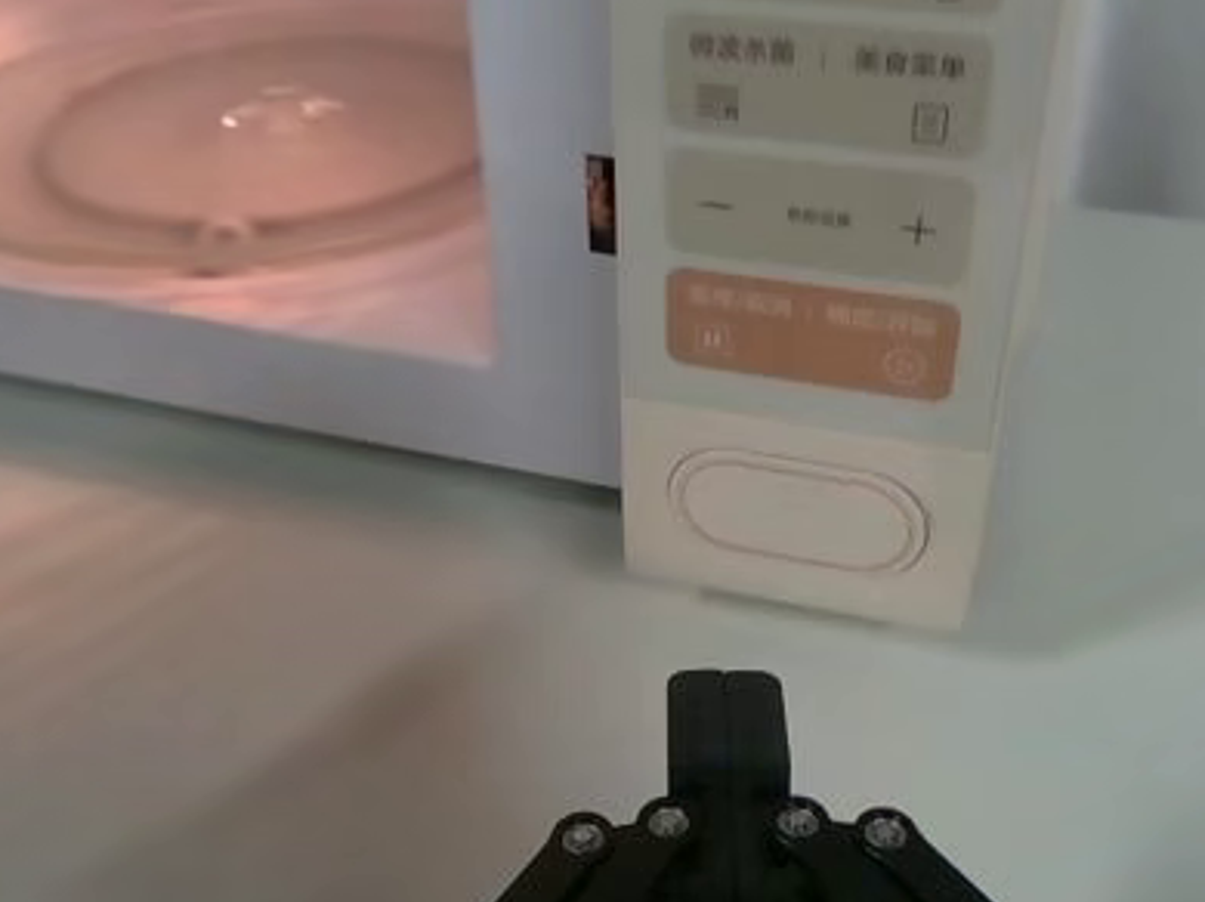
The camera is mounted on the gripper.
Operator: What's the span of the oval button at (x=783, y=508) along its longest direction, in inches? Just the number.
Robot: 2.3
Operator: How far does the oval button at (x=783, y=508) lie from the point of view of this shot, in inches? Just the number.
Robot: 10.7
